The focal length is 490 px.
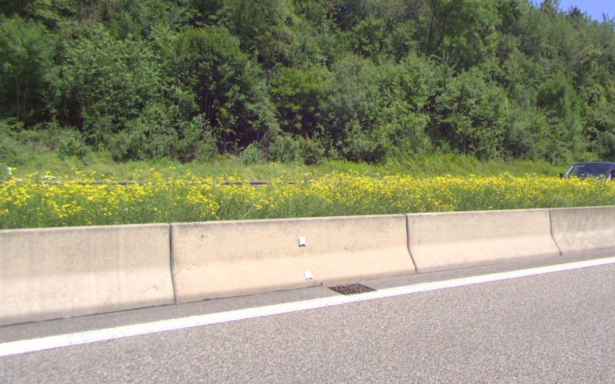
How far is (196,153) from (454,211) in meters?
28.8

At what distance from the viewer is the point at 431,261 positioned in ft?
24.2

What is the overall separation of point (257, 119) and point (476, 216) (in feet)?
97.6

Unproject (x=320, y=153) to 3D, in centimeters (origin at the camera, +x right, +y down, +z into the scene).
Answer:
(100, -291, 3784)

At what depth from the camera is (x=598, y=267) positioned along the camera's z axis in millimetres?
7638

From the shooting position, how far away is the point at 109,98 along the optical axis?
104 feet

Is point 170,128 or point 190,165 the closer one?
point 190,165

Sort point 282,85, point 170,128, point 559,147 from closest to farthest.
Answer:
1. point 170,128
2. point 282,85
3. point 559,147

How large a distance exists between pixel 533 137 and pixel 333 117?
26835 mm

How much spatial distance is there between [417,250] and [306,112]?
34536 mm

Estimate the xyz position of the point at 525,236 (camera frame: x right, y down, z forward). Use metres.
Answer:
(3.88, 0.76, 8.71)

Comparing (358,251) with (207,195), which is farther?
(358,251)

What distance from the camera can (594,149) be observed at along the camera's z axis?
198 feet

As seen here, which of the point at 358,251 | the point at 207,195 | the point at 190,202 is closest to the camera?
the point at 190,202

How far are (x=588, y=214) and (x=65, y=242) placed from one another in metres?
9.46

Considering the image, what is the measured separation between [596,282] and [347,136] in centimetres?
3185

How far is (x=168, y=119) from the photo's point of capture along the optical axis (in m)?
34.0

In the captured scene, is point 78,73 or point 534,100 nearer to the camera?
point 78,73

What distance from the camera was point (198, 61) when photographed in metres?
32.9

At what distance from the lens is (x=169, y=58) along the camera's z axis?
1357 inches

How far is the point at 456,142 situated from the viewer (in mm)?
51772

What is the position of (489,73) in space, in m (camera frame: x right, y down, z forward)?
(24.31, -15.20, 64.47)

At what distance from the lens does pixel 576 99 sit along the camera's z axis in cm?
5739
